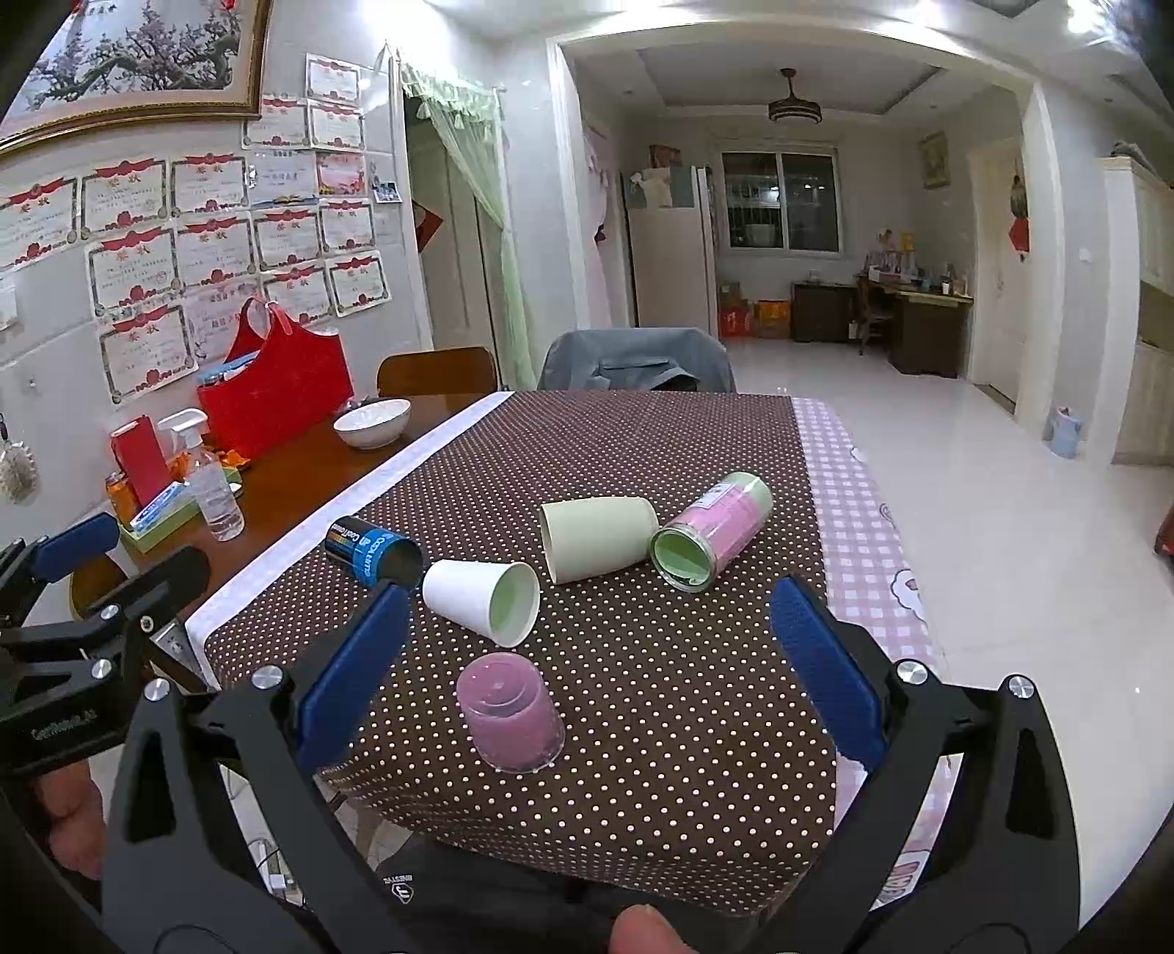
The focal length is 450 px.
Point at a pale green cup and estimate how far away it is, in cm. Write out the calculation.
Location: (596, 534)
Opposite edges: (595, 497), (606, 574)
Size in pixels = sqrt((606 - 595)**2 + (574 - 497)**2) = 78 px
True size ~ 7.2 cm
Depth = focal length * true size / size in pixels = 450 * 7.2 / 78 = 41.5 cm
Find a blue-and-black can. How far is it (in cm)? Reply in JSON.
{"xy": [375, 551], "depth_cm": 39.9}
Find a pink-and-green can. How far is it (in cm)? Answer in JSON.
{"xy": [709, 533], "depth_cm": 38.0}
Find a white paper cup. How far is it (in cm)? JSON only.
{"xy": [485, 599], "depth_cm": 32.4}
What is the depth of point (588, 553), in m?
0.40
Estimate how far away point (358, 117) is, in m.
1.16
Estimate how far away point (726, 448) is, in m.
0.66
